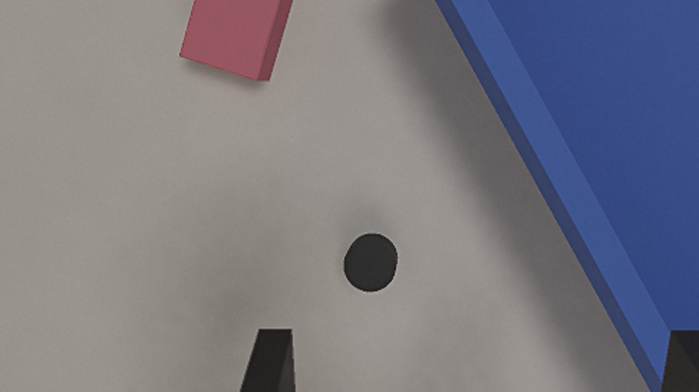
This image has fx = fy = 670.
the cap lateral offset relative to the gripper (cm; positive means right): -2.2
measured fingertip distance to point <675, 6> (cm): 16.6
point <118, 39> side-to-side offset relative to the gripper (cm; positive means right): -11.7
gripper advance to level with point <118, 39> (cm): 15.3
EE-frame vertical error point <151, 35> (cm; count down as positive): -2.4
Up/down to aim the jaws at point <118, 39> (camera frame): up
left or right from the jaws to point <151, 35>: left
